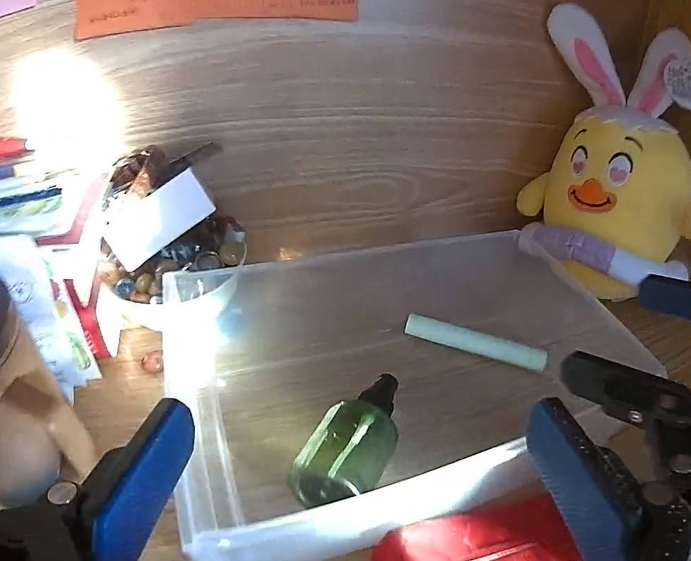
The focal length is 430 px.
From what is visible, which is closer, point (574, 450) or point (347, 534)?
point (574, 450)

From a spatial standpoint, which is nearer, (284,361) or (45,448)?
(45,448)

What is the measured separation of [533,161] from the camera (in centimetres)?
40.7

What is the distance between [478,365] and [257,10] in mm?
301

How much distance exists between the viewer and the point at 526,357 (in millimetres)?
288

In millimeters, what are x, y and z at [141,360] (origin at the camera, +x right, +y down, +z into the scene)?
(-148, 57, 285)

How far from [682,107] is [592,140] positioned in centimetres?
12.8

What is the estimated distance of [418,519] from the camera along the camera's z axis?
184mm

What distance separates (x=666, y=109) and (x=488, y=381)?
0.301 m

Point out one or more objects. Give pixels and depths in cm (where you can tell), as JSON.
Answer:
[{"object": "red pouch", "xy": [473, 560], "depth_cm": 16.0}, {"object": "green spray bottle", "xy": [343, 444]}, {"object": "pale green tube", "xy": [473, 342], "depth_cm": 29.8}, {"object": "clear plastic bin", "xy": [248, 521]}, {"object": "yellow bunny-eared plush chick", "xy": [618, 202], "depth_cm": 29.9}]

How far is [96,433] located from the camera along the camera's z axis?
23.1 cm

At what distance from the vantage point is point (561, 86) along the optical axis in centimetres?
36.1

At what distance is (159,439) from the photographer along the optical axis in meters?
0.091

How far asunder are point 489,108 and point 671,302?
0.845 feet

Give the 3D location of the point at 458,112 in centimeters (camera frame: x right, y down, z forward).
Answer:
(10.0, -15.0, 35.5)

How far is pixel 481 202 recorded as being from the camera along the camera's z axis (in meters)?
0.421

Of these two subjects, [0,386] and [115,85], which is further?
[115,85]

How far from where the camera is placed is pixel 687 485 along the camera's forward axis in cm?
8.4
